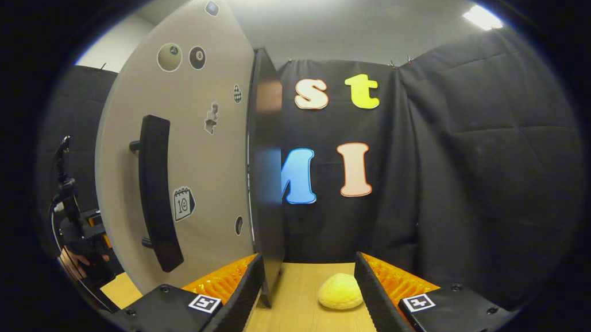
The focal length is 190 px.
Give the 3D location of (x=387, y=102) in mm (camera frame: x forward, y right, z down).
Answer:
(872, 497, -410)

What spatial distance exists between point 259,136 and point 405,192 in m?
0.739

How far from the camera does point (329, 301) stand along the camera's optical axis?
41.0 cm

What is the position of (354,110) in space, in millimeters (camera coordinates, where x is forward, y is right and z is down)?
(894, 302, -335)

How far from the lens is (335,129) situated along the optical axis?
88.9 centimetres

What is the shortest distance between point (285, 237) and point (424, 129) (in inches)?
36.51

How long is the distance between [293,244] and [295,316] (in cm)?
45.5

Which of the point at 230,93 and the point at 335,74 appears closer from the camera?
the point at 230,93

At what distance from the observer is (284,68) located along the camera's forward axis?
996mm

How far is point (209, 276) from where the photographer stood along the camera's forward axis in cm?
9.1

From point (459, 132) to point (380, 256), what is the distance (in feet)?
2.577

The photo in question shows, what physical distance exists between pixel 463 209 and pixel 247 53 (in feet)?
3.209

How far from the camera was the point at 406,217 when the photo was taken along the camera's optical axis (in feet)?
2.473

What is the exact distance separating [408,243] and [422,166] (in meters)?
0.454

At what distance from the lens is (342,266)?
27.82 inches

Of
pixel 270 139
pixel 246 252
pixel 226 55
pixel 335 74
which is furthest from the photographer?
pixel 335 74

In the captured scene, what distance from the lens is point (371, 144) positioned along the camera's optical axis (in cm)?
85.2

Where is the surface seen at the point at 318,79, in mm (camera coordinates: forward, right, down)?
(954, 122, -576)

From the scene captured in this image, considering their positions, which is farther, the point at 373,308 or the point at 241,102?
the point at 241,102

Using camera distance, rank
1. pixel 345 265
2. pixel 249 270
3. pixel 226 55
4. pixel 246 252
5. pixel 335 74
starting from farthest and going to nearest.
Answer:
pixel 335 74
pixel 345 265
pixel 246 252
pixel 226 55
pixel 249 270

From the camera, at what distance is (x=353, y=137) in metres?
0.871

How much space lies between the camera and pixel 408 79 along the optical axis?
80.0 cm

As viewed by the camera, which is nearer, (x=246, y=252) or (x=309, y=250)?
(x=246, y=252)
